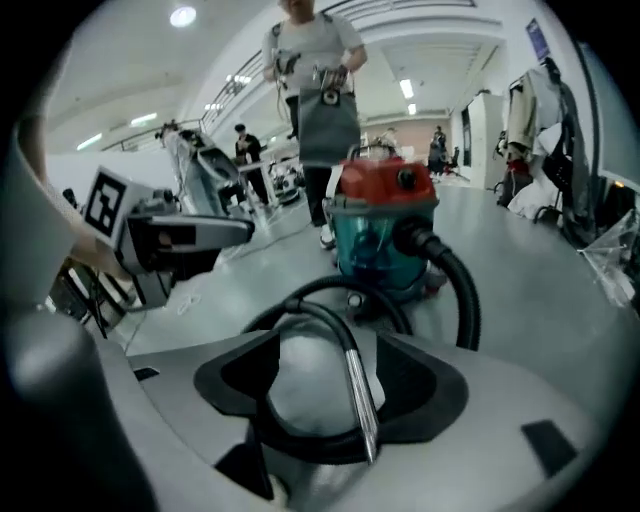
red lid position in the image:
(376, 182)
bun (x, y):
no bun in this image
